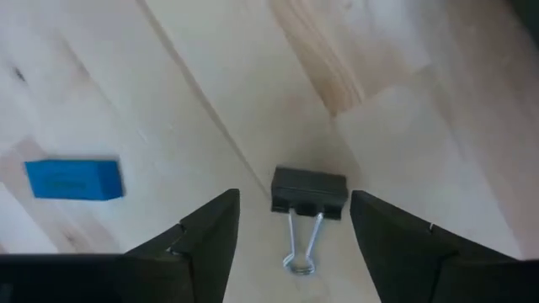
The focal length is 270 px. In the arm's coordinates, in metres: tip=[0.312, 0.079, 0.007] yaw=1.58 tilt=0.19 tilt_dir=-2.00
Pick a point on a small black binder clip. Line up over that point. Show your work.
Small black binder clip: pixel (309, 193)
Going straight down, the gripper lands at: (298, 190)
Offset right in the picture: about 0.005 m
Offset up in the picture: about -0.001 m
Picture right, in the arm's axes = (cos(yaw), sin(yaw)) = (cos(1.58), sin(1.58)) = (-0.009, 1.000)
Picture up, in the arm's axes = (-sin(yaw), cos(yaw)) = (-1.000, -0.009)
Move = offset right * picture right + offset up * picture up = 0.005 * (-0.009, 1.000) + (-0.001) * (-1.000, -0.009) = (0.001, 0.005) m
Goal = tip + move = (0.312, 0.079) + (0.001, 0.005) = (0.313, 0.084) m
Length of the move = sqrt(0.001^2 + 0.005^2) = 0.005 m
Already lined up (within 0.02 m)? 0.005 < 0.02, so yes
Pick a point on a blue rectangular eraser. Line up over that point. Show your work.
Blue rectangular eraser: pixel (73, 178)
Going straight down, the gripper lands at: (298, 190)
Offset right in the picture: about -0.116 m
Offset up in the picture: about -0.004 m
Picture right, in the arm's axes = (cos(yaw), sin(yaw)) = (cos(1.58), sin(1.58)) = (-0.009, 1.000)
Picture up, in the arm's axes = (-sin(yaw), cos(yaw)) = (-1.000, -0.009)
Move = offset right * picture right + offset up * picture up = -0.116 * (-0.009, 1.000) + (-0.004) * (-1.000, -0.009) = (0.005, -0.116) m
Goal = tip + move = (0.312, 0.079) + (0.005, -0.116) = (0.317, -0.037) m
Length of the move = sqrt(0.005^2 + (-0.116)^2) = 0.116 m
Already lined up (within 0.02 m)? 0.116 >= 0.02, so no
